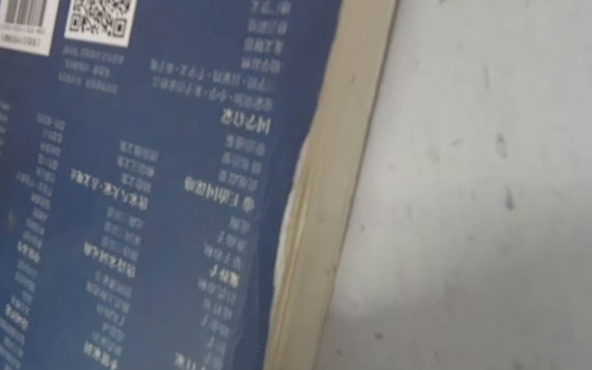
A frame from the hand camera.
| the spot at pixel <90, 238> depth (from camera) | 10.6 cm |
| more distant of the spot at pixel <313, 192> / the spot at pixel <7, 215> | The spot at pixel <7, 215> |
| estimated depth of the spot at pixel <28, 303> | 11.7 cm |
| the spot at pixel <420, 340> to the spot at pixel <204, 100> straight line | 5.4 cm |
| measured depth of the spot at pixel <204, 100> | 9.2 cm |
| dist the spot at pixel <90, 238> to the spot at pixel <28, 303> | 3.0 cm |
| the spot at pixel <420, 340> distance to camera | 9.0 cm |
